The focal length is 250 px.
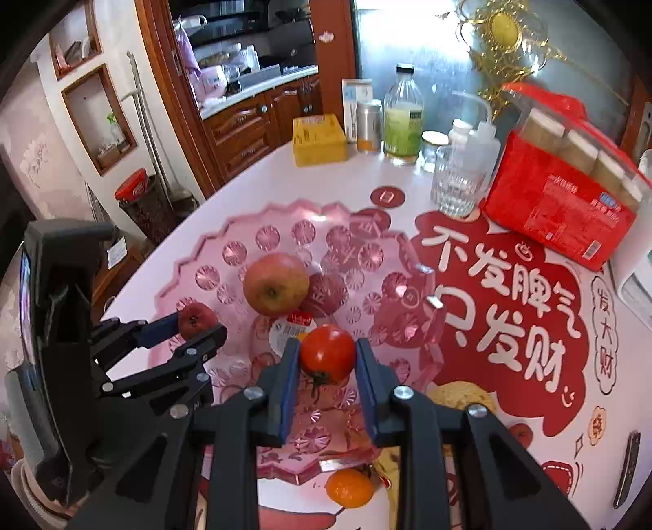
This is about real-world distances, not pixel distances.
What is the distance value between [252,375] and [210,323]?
89 millimetres

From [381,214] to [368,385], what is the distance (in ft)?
1.000

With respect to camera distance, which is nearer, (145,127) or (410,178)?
(410,178)

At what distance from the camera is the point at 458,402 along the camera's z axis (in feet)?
0.500

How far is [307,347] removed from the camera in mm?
106

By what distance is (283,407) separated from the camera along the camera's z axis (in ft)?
0.240

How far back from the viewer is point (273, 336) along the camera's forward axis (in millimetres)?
254

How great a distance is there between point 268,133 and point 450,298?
146.4 centimetres

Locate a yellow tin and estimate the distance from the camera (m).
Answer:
(320, 139), 0.423 m

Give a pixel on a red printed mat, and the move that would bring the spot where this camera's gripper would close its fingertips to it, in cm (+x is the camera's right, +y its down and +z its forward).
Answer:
[509,294], offset (23.3, -1.9, 12.7)

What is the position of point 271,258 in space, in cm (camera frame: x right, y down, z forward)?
(-5.4, -2.1, 23.7)

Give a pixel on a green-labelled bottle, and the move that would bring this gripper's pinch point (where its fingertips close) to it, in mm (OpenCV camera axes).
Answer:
(402, 118), offset (128, -313, 218)

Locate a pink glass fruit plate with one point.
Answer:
(196, 253)

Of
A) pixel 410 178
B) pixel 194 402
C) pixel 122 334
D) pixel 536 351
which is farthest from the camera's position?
pixel 410 178

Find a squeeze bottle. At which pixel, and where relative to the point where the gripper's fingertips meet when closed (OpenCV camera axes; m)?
(483, 139), offset (0.251, -0.265, 0.167)

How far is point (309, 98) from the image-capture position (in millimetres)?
1411

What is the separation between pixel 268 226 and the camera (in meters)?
0.281

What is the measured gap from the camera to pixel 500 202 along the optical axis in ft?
0.961

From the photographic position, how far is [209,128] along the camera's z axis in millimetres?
945

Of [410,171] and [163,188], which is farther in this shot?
[163,188]

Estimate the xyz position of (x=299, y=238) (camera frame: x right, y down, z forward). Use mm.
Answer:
(-32, -48, 284)

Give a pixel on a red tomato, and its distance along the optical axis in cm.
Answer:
(327, 353), 10.2 cm

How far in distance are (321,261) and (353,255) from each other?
39 millimetres
